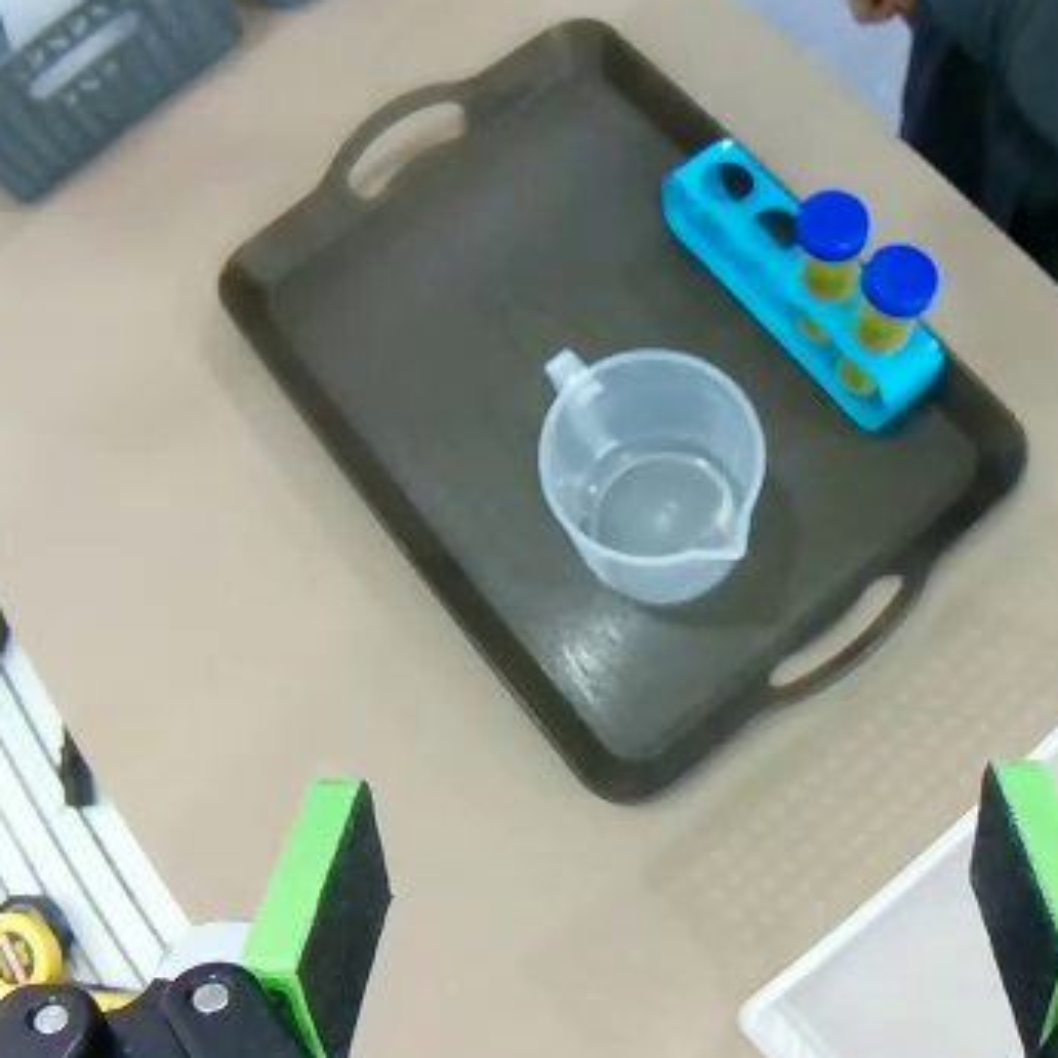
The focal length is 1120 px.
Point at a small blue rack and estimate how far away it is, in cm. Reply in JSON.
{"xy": [733, 213], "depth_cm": 56.6}
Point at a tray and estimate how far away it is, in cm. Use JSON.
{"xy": [404, 302], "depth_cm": 62.5}
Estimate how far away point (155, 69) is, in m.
0.658
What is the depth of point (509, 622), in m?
0.565
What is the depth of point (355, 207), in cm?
64.2
